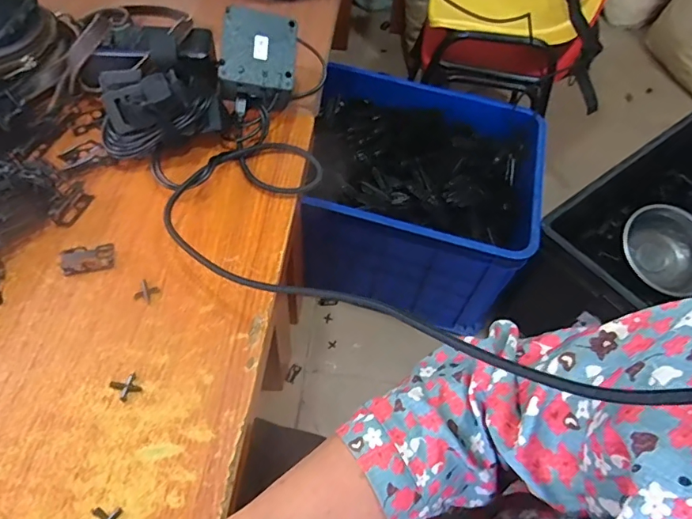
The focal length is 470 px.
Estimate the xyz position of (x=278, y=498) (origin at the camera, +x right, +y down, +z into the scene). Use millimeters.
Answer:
(-37, 131, 256)

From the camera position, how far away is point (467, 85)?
1.113 meters

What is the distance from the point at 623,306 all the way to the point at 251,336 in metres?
0.674

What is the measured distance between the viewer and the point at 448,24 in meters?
1.019

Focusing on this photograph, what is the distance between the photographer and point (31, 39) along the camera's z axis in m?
0.468

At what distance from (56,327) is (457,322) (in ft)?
2.706

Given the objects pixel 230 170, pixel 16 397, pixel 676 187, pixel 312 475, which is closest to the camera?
pixel 312 475

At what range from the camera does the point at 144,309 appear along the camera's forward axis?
0.360m

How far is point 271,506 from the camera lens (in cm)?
25.3

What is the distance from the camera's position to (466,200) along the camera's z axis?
94.9 centimetres

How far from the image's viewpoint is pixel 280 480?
10.71 inches

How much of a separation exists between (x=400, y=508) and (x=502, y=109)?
93.5cm

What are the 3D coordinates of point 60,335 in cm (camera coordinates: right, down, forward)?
(-21.1, 5.6, 34.6)

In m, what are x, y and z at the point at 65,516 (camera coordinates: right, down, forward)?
(-0.169, 0.155, 0.282)

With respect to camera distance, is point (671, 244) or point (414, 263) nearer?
point (414, 263)

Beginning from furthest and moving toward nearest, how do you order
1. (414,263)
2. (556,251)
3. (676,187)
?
(676,187) > (414,263) > (556,251)

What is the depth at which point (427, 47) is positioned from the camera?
1.100 meters

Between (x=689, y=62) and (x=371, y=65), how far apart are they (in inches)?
44.26

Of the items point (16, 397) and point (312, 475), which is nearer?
point (312, 475)

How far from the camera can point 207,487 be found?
0.295 metres

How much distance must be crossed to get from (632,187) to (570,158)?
79.3 centimetres

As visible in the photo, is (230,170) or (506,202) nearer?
(230,170)

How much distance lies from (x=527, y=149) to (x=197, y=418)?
0.917 metres
